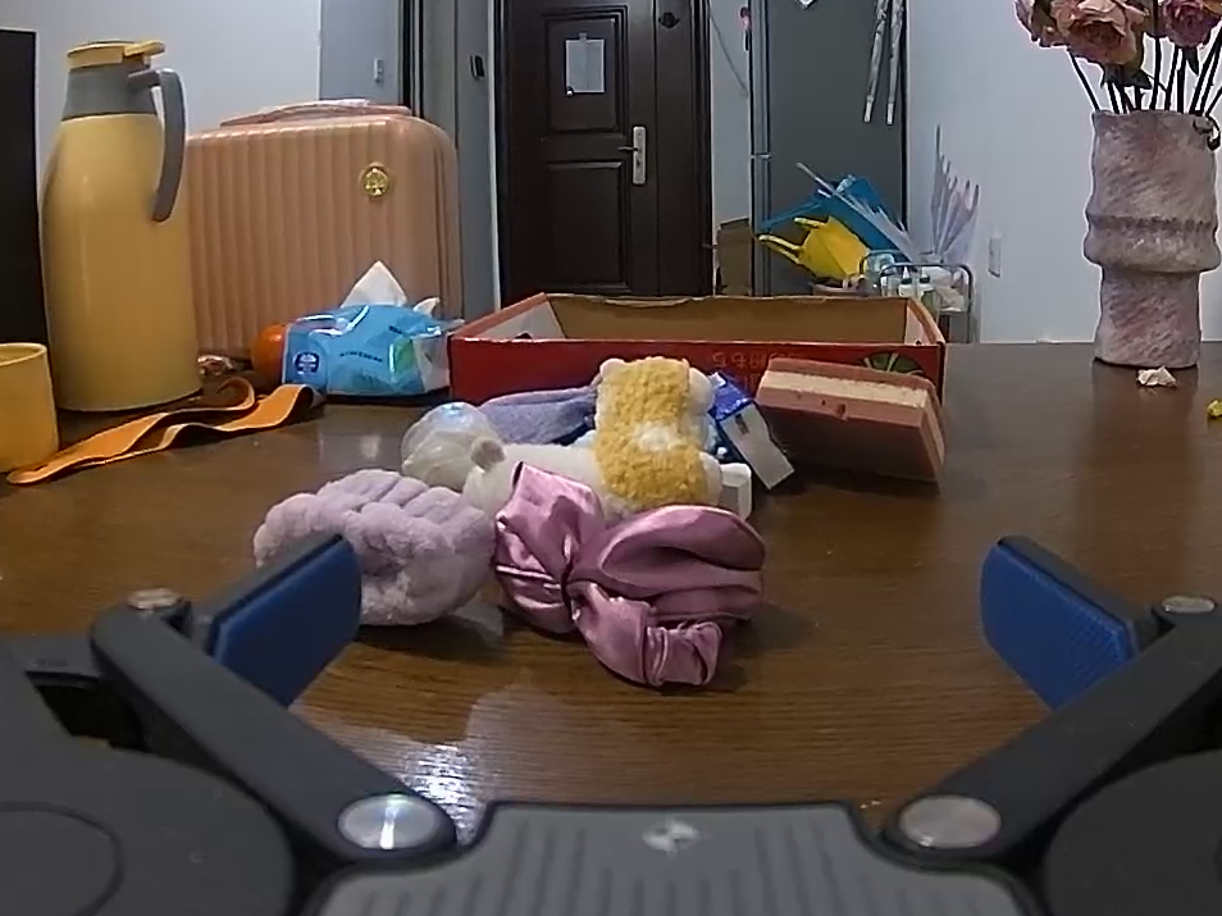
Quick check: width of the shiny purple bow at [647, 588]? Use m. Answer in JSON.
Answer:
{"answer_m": 0.055}
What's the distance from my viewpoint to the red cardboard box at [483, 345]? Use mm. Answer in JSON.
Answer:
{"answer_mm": 615}
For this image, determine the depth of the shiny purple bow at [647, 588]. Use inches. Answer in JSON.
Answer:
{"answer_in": 12.9}
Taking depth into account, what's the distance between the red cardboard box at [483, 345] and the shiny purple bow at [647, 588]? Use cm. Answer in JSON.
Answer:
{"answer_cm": 32.0}
